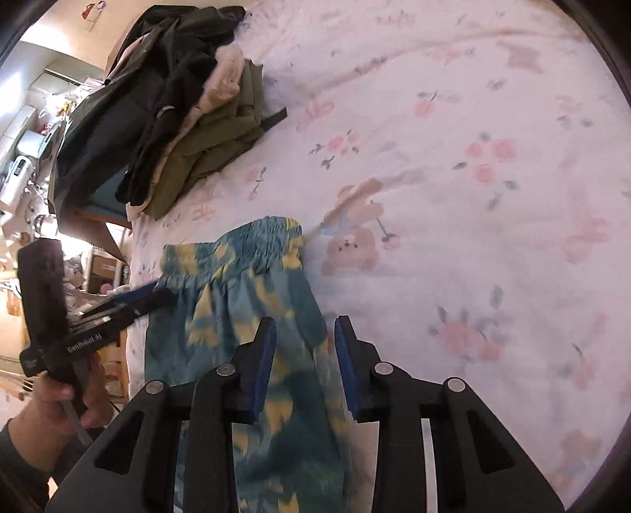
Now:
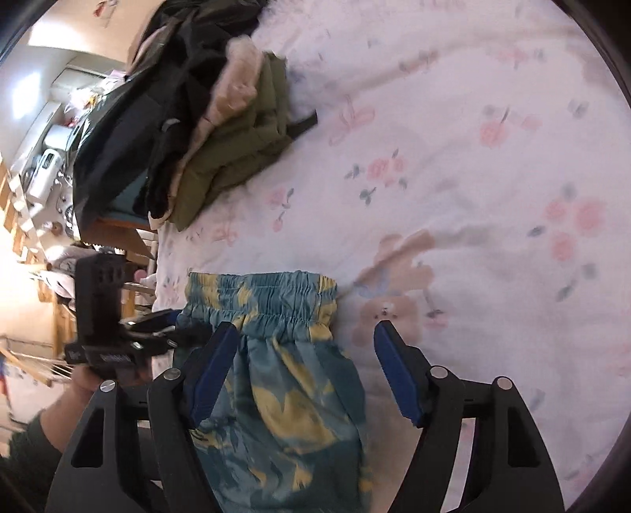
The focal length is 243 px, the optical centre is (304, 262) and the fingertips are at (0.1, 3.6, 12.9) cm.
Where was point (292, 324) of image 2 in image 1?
[267, 256]
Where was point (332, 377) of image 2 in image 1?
[298, 304]
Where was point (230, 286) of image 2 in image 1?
[208, 251]
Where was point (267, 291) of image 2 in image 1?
[242, 238]
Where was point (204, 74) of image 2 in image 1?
[198, 70]
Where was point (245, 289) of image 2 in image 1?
[221, 245]
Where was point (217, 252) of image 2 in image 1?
[194, 230]
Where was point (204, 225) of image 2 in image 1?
[182, 210]
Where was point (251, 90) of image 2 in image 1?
[236, 86]
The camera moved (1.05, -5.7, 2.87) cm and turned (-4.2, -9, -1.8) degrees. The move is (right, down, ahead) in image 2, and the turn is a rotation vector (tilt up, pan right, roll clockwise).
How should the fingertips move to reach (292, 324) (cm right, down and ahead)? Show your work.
In image 1: (267, 256)
Lens distortion: small
Corrected for the turn = (267, 256) rotated by (4.2, 9, 1.8) degrees = (306, 238)
Parallax in y = 238 - 324 = -86 px
Pixels from centre = 238 - 262 = -24 px
Depth = (focal length * move down - pixels from centre * move ahead) / parallax = (243 * (-5.7) - (-24) * 2.87) / (-86) = (-1385.1 - (-68.88)) / (-86) = -1316.22 / (-86) = 15.3 cm
Right of the camera = (x - centre x) * depth / focal length = (292 - 304) * 15.3 / 243 = -0.8 cm
Down from the camera = (y - centre y) * depth / focal length = (324 - 262) * 15.3 / 243 = 3.9 cm
From the fingertips = (right, down, depth) - fingertips = (-0.8, 3.9, 15.3) - (0.1, 3.6, 12.9) = (-0.9, 0.3, 2.4) cm
Would closing now pinch that exact spot? no
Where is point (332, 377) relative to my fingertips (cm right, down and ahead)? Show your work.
In image 1: (298, 304)
Lens distortion: too large to triangulate
Depth ≈ 13.1 cm
Right of the camera ≈ 1.7 cm
Down from the camera ≈ 6.8 cm
From the fingertips = (right, down, depth) - fingertips = (1.7, 6.8, 13.1) - (0.1, 3.6, 12.9) = (1.6, 3.2, 0.2) cm
Would closing now pinch that exact spot? no
